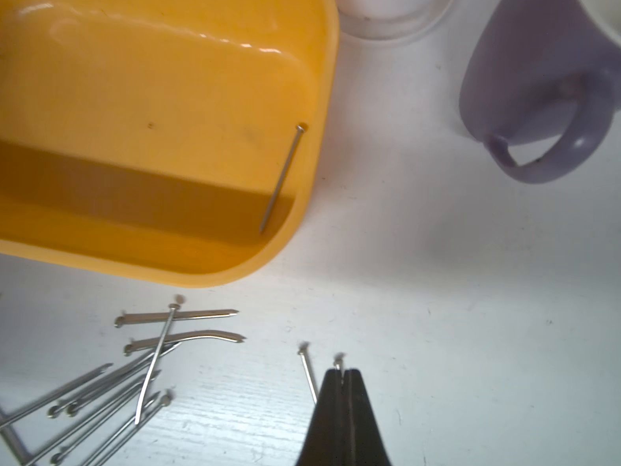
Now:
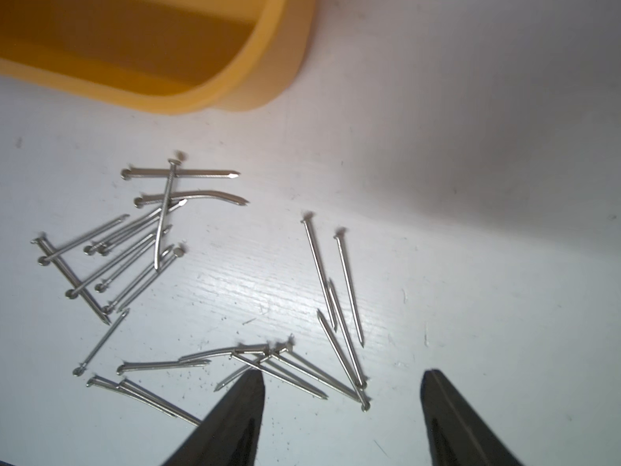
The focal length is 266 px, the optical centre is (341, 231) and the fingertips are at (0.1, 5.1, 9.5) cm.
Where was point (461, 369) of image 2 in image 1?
out of view
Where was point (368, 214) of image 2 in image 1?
[360, 339]
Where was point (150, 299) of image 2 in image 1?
[120, 464]
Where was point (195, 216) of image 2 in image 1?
[188, 358]
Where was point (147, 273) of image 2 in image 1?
[123, 431]
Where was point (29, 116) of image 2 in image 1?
[18, 272]
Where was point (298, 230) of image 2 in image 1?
[295, 361]
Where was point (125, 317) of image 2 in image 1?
out of view
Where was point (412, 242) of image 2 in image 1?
[401, 361]
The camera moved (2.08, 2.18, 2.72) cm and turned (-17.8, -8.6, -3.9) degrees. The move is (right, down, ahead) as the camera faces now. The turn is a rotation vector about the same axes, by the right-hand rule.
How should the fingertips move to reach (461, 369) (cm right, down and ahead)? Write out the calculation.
Match in image 1: out of view, so can't triangulate
Estimated depth ≈ 17.8 cm
Right of the camera ≈ 8.1 cm
Down from the camera ≈ 8.6 cm
Offset = (right, down, depth) - fingertips = (8.1, 8.6, 17.8) - (0.1, 5.1, 9.5) = (8.0, 3.5, 8.3) cm
Would the fingertips close on that exact spot? no
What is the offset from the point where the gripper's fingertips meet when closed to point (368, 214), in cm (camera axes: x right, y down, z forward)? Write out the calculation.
Match in image 1: (360, 339)
Lens distortion: small, but non-square pixels can throw off triangulation
Estimated depth ≈ 16.3 cm
Right of the camera = (x - centre x) · depth / focal length = (368 - 341) · 16.3 / 266 = 1.7 cm
Down from the camera = (y - centre y) · depth / focal length = (214 - 231) · 16.3 / 266 = -1.0 cm
Offset = (right, down, depth) - fingertips = (1.7, -1.0, 16.3) - (0.1, 5.1, 9.5) = (1.6, -6.1, 6.8) cm
Would the fingertips close on that exact spot? no
